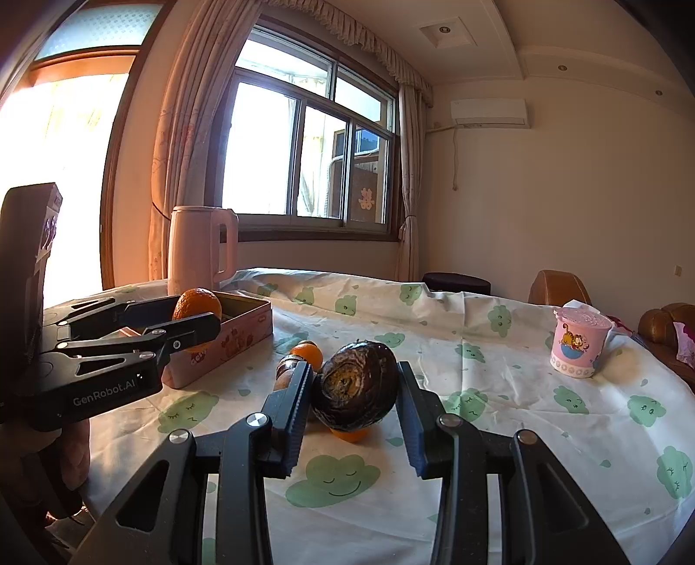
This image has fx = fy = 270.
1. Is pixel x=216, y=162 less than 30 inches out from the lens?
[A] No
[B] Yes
[A]
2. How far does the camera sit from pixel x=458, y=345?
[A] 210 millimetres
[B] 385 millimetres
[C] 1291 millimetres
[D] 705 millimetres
[B]
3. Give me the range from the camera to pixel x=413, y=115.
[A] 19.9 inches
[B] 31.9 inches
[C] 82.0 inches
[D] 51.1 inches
[C]
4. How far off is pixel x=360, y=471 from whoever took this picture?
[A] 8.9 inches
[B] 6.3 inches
[B]
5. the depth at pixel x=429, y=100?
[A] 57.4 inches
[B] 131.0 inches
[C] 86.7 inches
[C]
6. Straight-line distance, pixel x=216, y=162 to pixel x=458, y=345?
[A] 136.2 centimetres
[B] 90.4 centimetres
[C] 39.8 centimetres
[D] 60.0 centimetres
[A]
